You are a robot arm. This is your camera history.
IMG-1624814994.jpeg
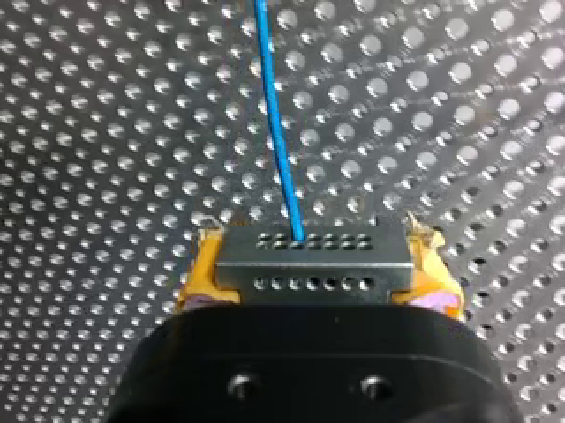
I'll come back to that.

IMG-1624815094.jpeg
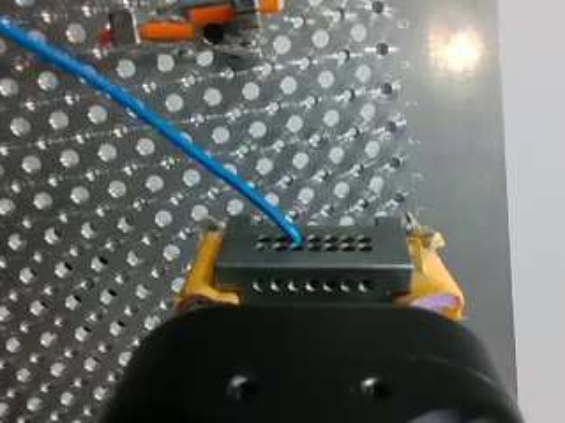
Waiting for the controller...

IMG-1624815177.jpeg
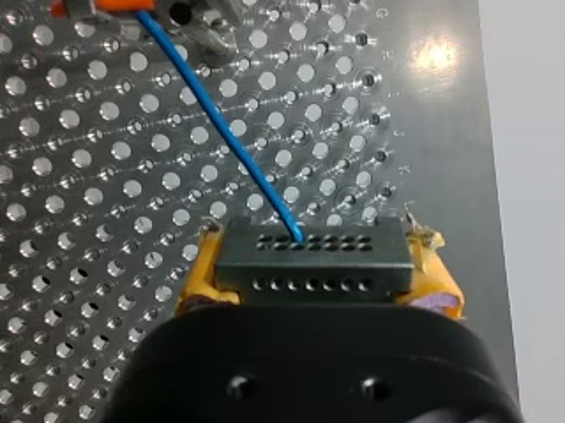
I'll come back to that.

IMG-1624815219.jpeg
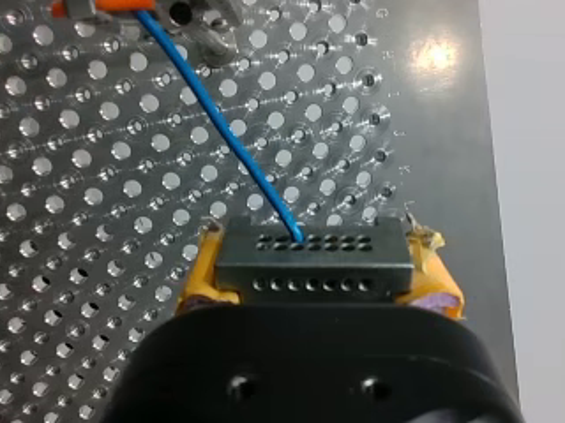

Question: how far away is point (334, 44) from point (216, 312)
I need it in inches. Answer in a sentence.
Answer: In the real scene, point (216, 312) and point (334, 44) are separated by 9.3 inches, point to point.

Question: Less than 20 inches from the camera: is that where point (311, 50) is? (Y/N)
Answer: Y.

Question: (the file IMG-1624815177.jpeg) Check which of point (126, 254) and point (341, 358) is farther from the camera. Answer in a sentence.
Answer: Of point (126, 254) and point (341, 358), the one sitting further away is point (126, 254).

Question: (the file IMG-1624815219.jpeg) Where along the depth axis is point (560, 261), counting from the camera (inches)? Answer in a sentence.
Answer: Point (560, 261) sits 13.6 inches from the camera.

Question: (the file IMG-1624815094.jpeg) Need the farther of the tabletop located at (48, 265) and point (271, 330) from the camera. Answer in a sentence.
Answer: Of the pair the tabletop located at (48, 265) and point (271, 330), the one farther out is the tabletop located at (48, 265).

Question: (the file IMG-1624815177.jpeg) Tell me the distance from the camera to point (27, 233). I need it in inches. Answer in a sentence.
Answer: In camera coordinates, point (27, 233) has a depth of 11.2 inches.

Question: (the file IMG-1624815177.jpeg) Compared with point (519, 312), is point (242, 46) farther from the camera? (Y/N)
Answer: N.

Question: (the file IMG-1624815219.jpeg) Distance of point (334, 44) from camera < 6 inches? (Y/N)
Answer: N.

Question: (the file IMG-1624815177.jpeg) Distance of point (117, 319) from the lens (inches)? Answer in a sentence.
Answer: The camera depth at point (117, 319) is 11.9 inches.

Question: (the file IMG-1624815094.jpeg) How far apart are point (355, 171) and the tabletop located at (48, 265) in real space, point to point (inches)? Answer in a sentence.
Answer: Measured point to point, point (355, 171) and the tabletop located at (48, 265) are 7.1 inches apart.

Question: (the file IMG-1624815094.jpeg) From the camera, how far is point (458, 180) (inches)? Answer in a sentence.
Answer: The picture puts point (458, 180) at a depth of 12.6 inches.

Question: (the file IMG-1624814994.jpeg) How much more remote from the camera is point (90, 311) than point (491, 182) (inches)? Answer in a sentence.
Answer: The front-to-back separation from point (491, 182) back to point (90, 311) is 5.2 inches.

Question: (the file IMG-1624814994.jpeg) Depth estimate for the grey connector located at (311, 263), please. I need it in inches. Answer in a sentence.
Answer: Seen from the camera, the grey connector located at (311, 263) lies at a depth of 4.4 inches.

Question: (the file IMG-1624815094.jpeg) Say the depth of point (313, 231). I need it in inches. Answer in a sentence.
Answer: Point (313, 231) has a depth from the camera of 5.0 inches.

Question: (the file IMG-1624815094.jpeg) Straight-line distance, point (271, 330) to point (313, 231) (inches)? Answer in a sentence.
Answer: In the real scene, point (271, 330) and point (313, 231) are separated by 1.8 inches, point to point.

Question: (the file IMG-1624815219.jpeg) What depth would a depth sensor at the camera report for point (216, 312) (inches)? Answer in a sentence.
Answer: Point (216, 312) has a depth from the camera of 3.5 inches.

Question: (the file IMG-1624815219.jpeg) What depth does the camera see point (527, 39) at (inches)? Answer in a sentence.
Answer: The picture puts point (527, 39) at a depth of 12.3 inches.

